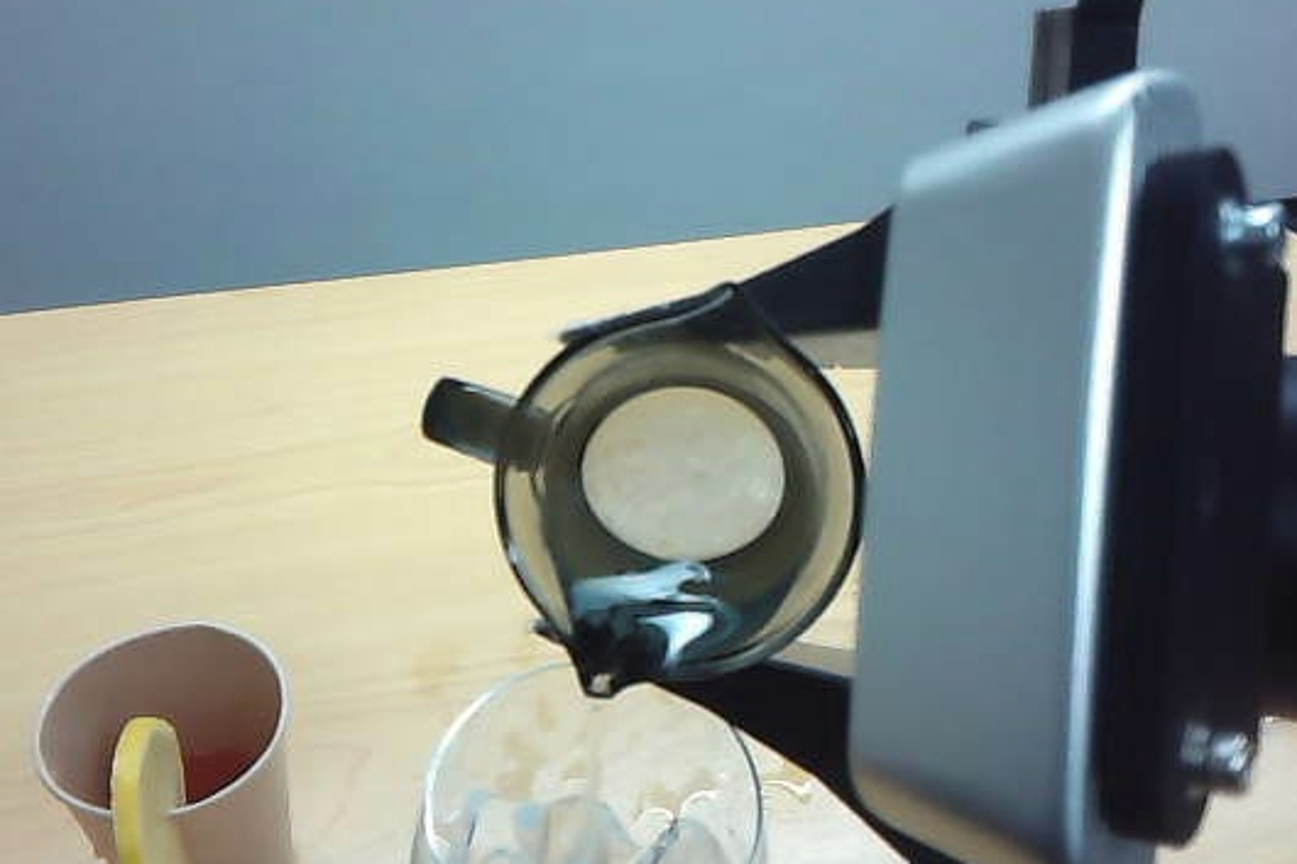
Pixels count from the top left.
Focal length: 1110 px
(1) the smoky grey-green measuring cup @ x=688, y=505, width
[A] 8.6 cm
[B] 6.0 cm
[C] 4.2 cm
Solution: [B]
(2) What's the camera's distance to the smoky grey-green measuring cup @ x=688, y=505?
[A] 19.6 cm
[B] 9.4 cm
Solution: [A]
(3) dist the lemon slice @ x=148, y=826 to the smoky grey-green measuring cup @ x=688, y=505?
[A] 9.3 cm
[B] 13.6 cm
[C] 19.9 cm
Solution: [C]
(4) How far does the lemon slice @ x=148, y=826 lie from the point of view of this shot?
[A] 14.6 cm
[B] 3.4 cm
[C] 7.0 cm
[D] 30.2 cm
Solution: [D]
